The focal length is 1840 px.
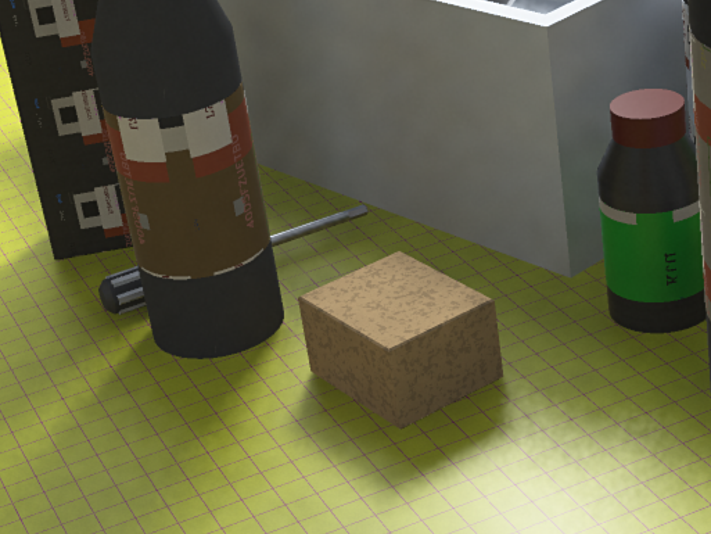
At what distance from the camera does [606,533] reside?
654 millimetres

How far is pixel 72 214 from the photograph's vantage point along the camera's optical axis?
900mm

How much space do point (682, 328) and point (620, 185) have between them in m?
0.070

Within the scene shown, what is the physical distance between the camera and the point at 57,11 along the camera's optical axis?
0.853 m

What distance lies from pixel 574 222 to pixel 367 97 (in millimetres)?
129

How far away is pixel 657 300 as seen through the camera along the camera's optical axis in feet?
2.500

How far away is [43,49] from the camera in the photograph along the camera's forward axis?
0.860 m

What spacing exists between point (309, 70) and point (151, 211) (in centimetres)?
16.6

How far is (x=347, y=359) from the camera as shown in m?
0.747

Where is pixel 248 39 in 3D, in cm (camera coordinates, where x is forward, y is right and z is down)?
(93.8, -5.4, -11.6)

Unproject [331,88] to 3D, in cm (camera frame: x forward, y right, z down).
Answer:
(90.0, -1.2, -8.8)

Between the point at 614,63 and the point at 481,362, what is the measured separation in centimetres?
15.3

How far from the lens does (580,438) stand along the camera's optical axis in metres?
0.709

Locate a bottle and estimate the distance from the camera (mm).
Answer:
[652, 215], 744 mm

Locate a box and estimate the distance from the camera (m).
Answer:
(401, 337), 0.721 m

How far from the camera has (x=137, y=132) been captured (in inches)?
29.77
